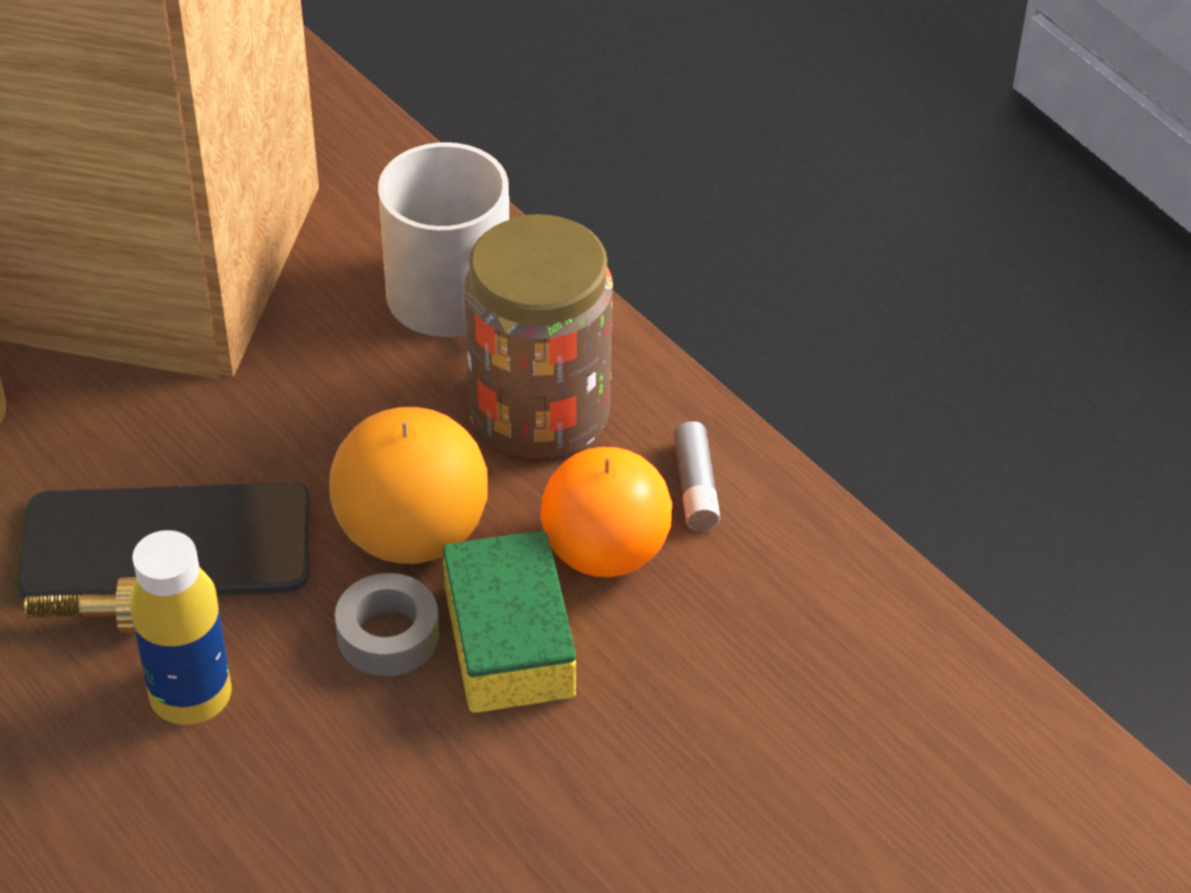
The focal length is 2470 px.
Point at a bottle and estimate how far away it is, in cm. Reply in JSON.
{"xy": [178, 630], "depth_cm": 119.8}
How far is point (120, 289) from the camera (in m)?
1.379
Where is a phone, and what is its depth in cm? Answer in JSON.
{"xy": [216, 518], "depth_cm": 133.6}
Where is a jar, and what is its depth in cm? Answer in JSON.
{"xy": [538, 335], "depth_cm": 130.0}
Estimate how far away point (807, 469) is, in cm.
137.5
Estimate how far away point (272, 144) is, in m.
1.415
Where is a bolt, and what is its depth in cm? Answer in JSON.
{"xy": [86, 605], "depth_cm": 128.2}
